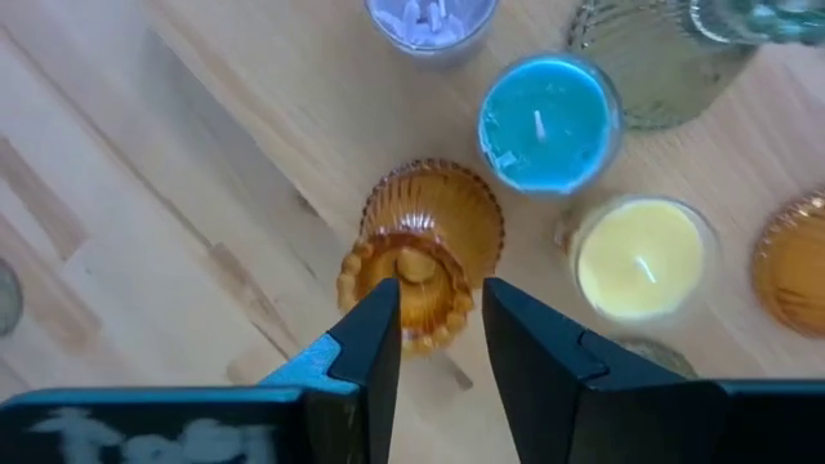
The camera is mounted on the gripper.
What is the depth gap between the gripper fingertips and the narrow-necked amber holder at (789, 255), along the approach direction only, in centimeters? 6.2
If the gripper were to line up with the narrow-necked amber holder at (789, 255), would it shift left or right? right
